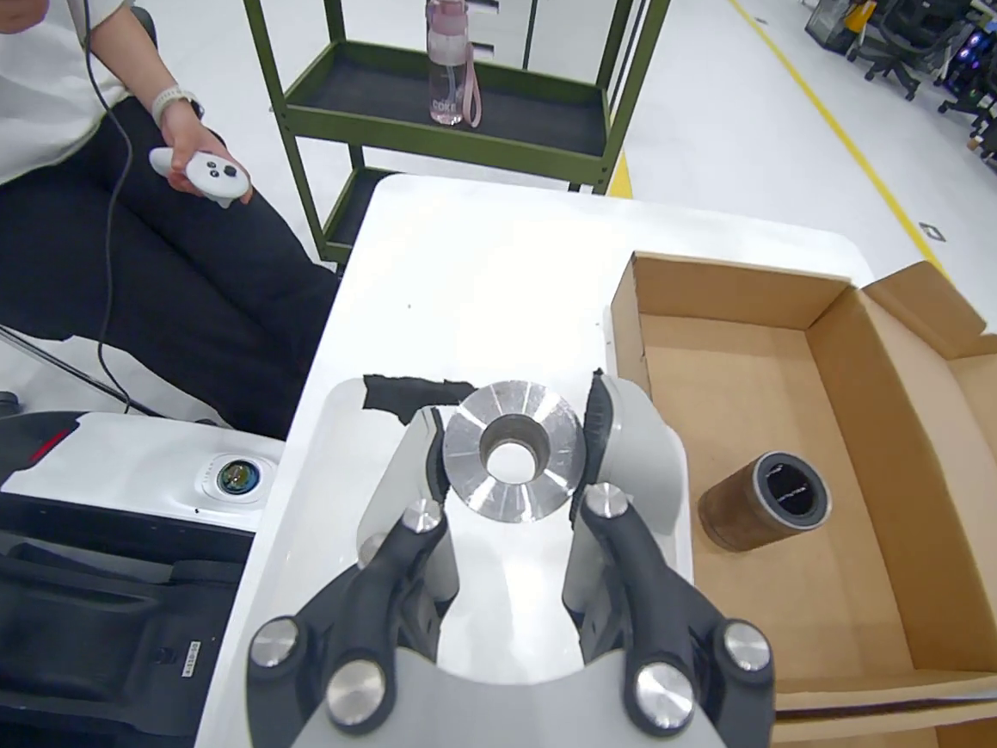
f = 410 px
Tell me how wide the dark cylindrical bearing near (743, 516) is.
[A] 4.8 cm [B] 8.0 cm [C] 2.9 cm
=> A
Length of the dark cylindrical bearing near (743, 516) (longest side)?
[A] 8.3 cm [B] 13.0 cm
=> A
